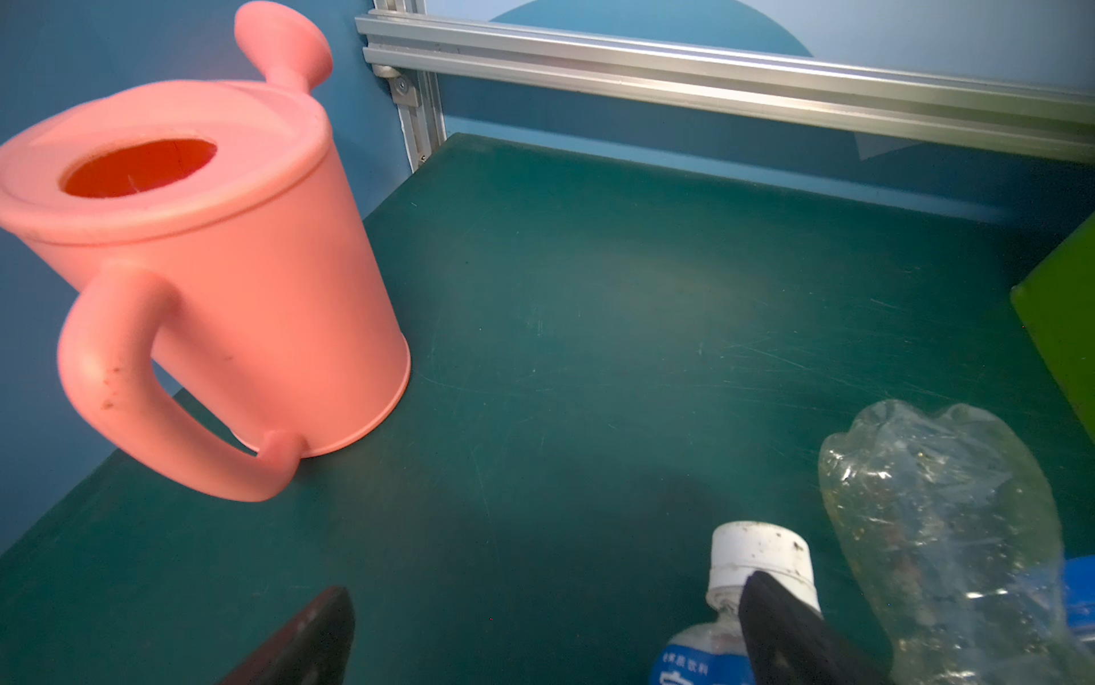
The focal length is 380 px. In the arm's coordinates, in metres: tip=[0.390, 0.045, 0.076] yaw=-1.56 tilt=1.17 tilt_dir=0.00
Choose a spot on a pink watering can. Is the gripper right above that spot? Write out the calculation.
Pink watering can: pixel (177, 191)
Going straight down, the gripper lands at: (531, 634)
Offset right in the picture ≈ -0.096 m
Offset up in the picture ≈ 0.078 m
Picture right, in the arm's axes = (cos(yaw), sin(yaw)) = (cos(-1.56), sin(-1.56)) = (0.011, -1.000)
Picture up, in the arm's axes = (-sin(yaw), cos(yaw)) = (1.000, 0.011)
Move = offset right × picture right + offset up × picture up = -0.096 × (0.011, -1.000) + 0.078 × (1.000, 0.011) = (0.077, 0.097) m
Target = tip + move = (0.390, 0.045) + (0.077, 0.097) = (0.467, 0.142) m
Length of the move = √(0.077² + 0.097²) = 0.124 m
Lined up (within 0.02 m)? 0.124 ≥ 0.02, so no
